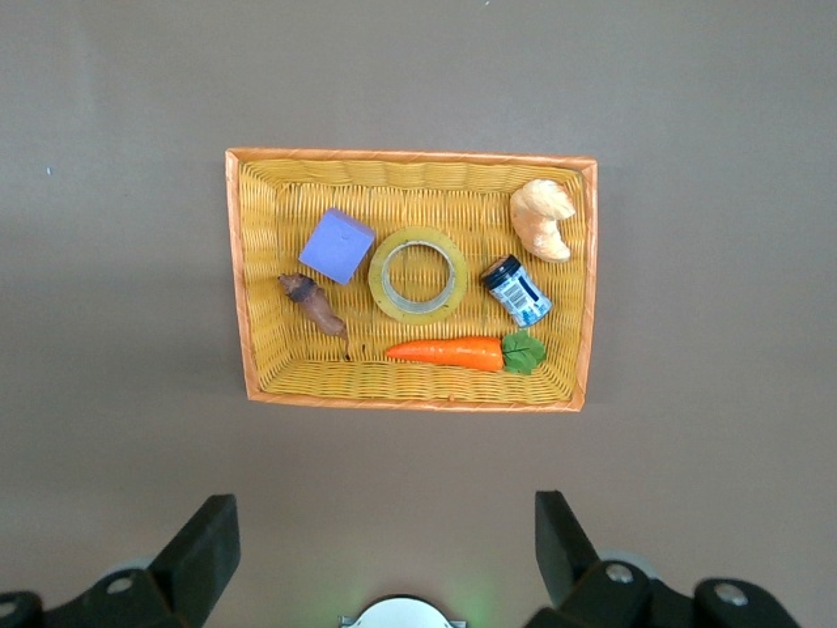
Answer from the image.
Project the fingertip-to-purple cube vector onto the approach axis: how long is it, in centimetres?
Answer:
40.0 centimeters along the approach axis.
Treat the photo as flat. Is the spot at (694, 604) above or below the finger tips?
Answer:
In the photo, the spot at (694, 604) is below the finger tips.
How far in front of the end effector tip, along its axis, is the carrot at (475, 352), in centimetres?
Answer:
Around 44.0 centimeters forward.
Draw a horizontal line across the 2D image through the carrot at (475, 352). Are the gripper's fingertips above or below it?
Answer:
The gripper's fingertips appear below the carrot at (475, 352) in the 2D image.
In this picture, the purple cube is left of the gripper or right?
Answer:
Left, judging by the image.
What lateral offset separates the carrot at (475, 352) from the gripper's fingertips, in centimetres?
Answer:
It comes to 7.9 centimeters right.
